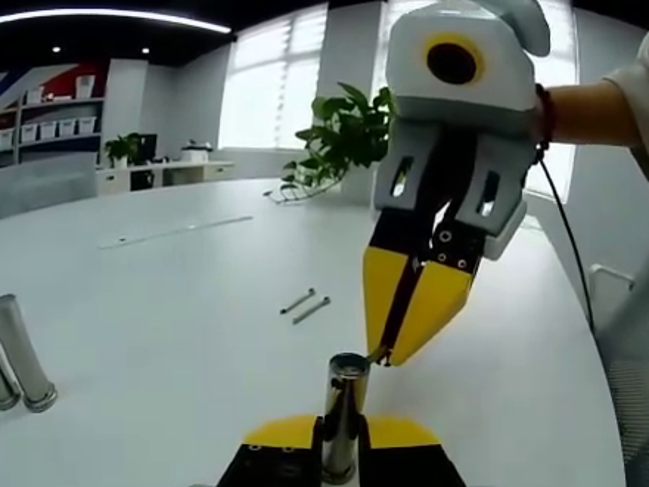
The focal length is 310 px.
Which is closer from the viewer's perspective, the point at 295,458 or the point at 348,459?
the point at 295,458

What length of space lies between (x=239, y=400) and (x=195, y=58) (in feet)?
18.43

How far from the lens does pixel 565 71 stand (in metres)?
1.57

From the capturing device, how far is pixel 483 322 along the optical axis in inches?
10.39

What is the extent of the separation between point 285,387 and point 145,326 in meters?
0.12

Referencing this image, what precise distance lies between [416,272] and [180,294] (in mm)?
215

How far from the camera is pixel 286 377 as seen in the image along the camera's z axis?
0.17 metres

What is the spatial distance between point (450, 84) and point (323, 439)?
6.38 inches

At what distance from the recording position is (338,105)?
84.6cm

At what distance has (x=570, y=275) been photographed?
1796 mm

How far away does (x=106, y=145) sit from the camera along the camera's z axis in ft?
8.51

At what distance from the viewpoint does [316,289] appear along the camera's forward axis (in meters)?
0.30

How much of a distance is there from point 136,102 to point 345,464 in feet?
18.62

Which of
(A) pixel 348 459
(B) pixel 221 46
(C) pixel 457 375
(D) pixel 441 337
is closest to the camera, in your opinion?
(A) pixel 348 459

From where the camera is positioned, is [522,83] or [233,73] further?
[233,73]

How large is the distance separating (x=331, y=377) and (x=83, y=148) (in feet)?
17.50

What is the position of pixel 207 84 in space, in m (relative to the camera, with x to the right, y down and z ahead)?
(-1.775, -2.450, 4.085)

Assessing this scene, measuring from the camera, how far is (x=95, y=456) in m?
0.09

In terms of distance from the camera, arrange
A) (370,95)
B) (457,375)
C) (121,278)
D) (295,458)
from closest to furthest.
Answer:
(295,458)
(457,375)
(121,278)
(370,95)

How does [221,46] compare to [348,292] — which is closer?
[348,292]

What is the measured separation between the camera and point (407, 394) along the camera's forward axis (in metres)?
0.17

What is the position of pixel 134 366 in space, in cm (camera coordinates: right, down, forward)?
(-12.2, 7.4, 16.0)

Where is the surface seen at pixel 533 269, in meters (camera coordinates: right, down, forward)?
(0.373, 0.037, 0.469)
